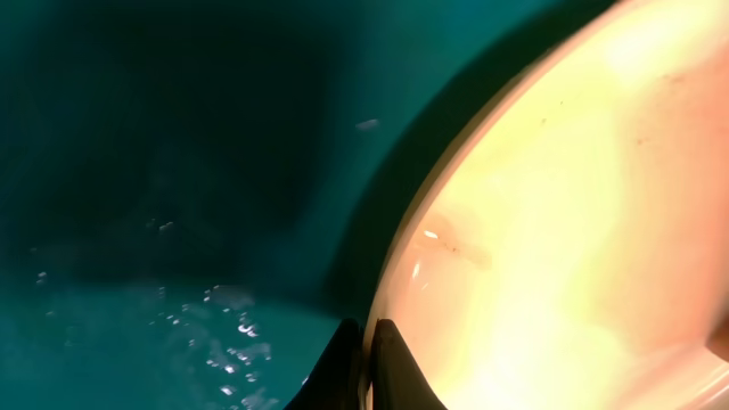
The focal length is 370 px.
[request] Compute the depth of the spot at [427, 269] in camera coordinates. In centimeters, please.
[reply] 9.7 cm.
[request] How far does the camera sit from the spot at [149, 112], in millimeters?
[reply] 74 mm.
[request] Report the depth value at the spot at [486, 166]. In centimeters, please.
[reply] 9.0 cm.
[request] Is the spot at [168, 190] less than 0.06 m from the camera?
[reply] Nope.
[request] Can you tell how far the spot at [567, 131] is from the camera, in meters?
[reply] 0.091 m.
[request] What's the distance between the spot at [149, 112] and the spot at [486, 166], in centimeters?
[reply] 7.6 cm.
